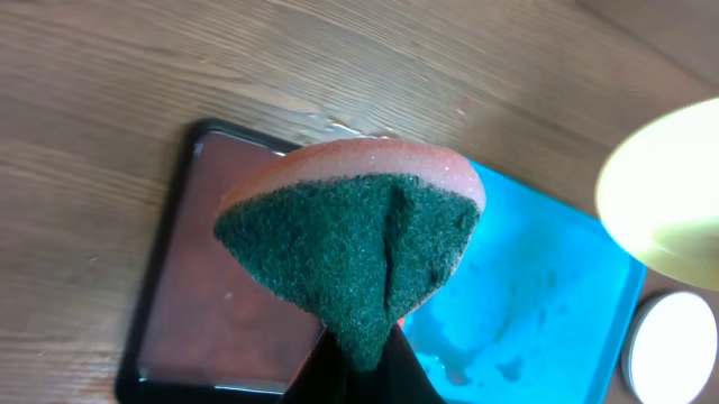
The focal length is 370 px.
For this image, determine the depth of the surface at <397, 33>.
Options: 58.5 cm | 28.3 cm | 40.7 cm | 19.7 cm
40.7 cm
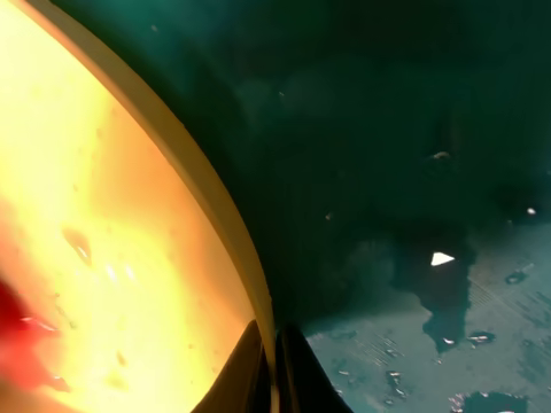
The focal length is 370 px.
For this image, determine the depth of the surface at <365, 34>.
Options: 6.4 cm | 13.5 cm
6.4 cm
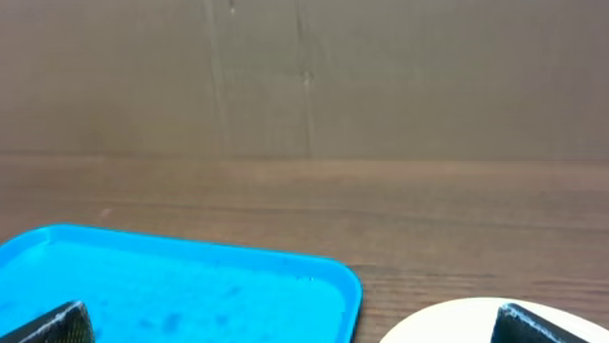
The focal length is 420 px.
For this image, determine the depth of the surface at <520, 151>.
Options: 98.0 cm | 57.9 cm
57.9 cm
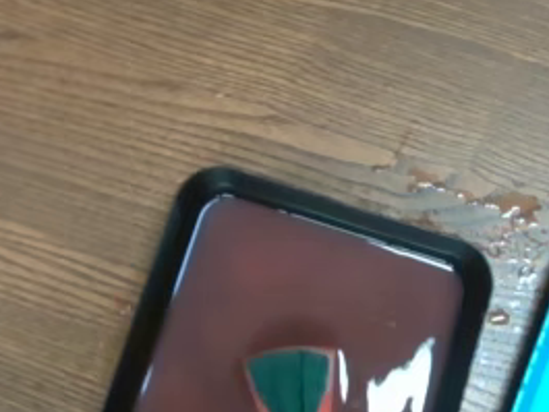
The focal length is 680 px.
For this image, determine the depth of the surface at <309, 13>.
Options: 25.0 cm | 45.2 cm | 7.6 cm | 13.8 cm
45.2 cm
